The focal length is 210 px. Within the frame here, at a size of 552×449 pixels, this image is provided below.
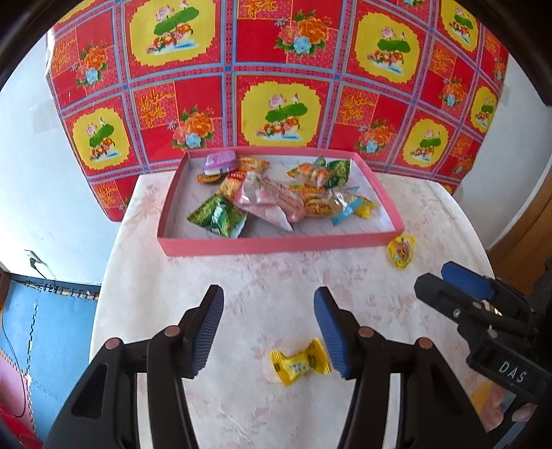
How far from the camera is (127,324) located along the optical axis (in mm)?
159

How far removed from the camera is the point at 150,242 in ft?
0.726

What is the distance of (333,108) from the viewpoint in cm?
26.2

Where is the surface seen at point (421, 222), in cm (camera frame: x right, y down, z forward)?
(25.1, -2.0, 27.6)

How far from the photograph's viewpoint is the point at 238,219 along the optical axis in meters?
0.214

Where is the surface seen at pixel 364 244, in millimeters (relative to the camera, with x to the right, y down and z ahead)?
(114, 10, 230)

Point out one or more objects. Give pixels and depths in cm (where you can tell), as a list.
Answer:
- blue floor mat (45, 338)
- pink tray (276, 246): 21.2 cm
- yellow wrapped candy (299, 362): 14.0 cm
- round yellow snack pack (401, 250): 21.5 cm

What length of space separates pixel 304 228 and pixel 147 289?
189 mm

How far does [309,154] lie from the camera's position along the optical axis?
31.9 centimetres

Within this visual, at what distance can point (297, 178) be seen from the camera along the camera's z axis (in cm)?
26.5

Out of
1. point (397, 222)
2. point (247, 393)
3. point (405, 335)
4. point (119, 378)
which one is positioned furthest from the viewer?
point (397, 222)

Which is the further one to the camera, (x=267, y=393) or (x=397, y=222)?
(x=397, y=222)

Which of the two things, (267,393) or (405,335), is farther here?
(405,335)

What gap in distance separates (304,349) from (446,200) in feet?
1.365

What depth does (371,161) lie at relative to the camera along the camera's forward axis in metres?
0.339

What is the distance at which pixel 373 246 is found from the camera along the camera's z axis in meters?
0.238

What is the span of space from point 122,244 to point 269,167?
241mm

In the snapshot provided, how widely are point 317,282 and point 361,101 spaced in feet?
0.887
